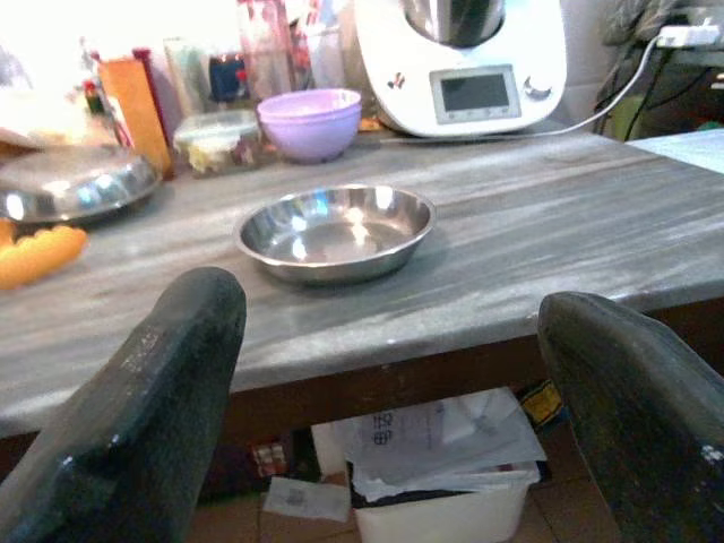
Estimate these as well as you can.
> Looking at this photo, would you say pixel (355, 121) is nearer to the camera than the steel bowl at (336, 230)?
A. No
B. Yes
A
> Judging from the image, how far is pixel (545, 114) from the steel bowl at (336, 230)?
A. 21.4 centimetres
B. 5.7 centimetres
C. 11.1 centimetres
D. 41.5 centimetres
D
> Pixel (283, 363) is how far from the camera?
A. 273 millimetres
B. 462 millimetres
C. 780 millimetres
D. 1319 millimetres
A
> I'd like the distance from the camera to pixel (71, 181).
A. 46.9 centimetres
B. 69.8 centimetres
A
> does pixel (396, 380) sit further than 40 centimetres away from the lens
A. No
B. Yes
A
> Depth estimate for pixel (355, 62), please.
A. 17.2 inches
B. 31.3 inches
B
